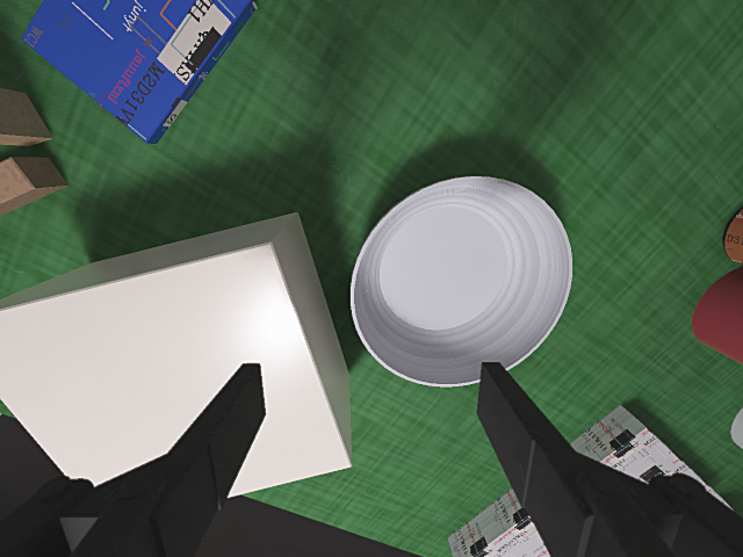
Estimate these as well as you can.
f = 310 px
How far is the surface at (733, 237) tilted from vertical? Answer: 0 degrees
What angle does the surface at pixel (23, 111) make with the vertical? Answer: 0 degrees
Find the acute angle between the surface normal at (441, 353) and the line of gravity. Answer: 58 degrees
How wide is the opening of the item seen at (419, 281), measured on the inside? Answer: 13.5 centimetres
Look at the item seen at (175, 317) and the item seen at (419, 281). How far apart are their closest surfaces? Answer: 2.0 centimetres
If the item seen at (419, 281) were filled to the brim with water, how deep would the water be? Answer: 4.0 centimetres
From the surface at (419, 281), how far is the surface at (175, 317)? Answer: 15.4 centimetres
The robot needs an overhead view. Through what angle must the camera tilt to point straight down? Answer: 21 degrees
